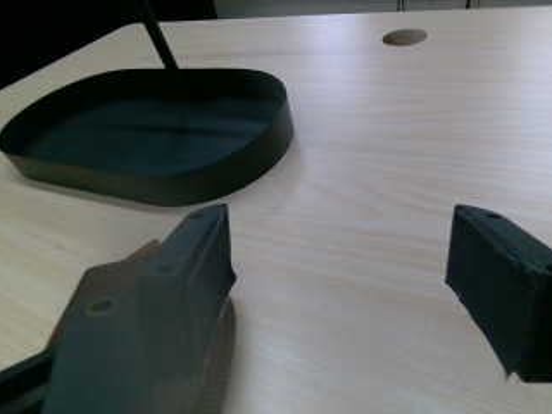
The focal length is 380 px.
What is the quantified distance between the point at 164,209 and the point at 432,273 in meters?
0.19

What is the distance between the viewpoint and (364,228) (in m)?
0.22

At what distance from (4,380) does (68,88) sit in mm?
439

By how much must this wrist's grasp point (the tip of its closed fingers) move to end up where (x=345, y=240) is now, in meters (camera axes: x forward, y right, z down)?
(0.105, 0.023, 0.013)

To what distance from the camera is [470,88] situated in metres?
0.30

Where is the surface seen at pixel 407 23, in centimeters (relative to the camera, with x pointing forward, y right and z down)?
(42.8, 15.6, -21.6)

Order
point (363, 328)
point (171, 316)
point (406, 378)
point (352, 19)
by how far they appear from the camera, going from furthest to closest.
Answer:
point (352, 19) > point (363, 328) > point (406, 378) > point (171, 316)

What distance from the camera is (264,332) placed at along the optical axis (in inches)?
7.38

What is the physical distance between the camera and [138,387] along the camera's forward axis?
5.1 cm

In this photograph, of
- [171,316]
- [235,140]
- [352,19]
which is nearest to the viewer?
[171,316]

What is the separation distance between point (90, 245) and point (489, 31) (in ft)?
1.36

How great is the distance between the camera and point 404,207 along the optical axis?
22.4 centimetres

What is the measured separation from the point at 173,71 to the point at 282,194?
0.20 metres

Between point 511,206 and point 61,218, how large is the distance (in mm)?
314

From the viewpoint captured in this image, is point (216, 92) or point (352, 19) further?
point (352, 19)

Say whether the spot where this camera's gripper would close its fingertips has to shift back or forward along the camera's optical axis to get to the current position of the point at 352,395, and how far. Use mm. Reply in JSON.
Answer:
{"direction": "forward", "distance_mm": 44}

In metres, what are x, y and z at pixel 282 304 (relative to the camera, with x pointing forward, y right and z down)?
(0.196, 0.004, 0.051)

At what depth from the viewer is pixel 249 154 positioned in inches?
10.36

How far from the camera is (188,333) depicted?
0.07m

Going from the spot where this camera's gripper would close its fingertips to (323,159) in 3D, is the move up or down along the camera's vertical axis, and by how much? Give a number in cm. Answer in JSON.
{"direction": "up", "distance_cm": 4.2}

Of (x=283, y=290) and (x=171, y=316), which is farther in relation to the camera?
(x=283, y=290)

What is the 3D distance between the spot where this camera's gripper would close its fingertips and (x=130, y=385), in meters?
0.07

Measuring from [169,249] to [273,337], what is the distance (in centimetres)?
11.8

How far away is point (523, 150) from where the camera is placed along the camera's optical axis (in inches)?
9.16

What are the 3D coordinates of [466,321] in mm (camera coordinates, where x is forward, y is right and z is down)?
(164, 87, 53)

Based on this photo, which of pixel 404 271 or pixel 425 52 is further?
pixel 425 52

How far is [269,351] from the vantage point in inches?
7.06
